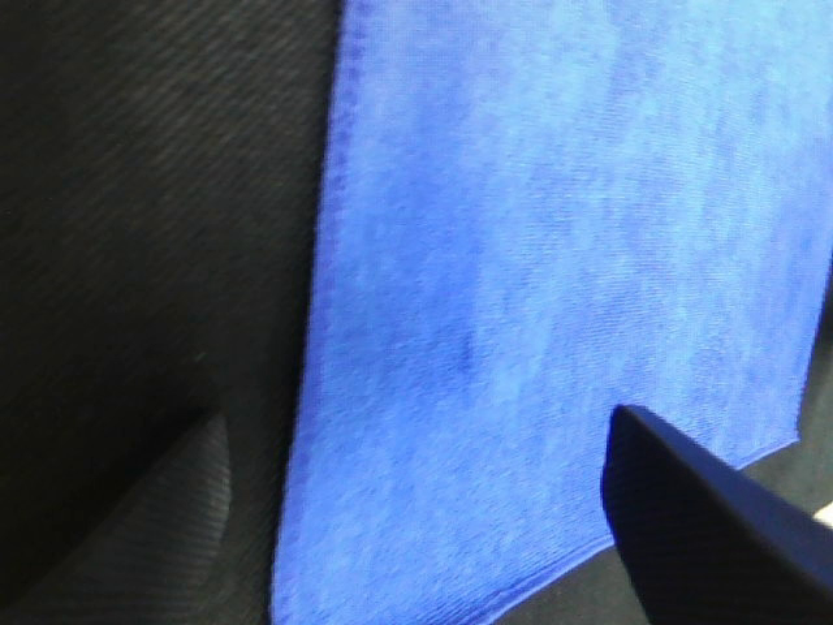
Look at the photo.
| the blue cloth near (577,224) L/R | right |
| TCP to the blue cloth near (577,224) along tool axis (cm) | 8.1 |
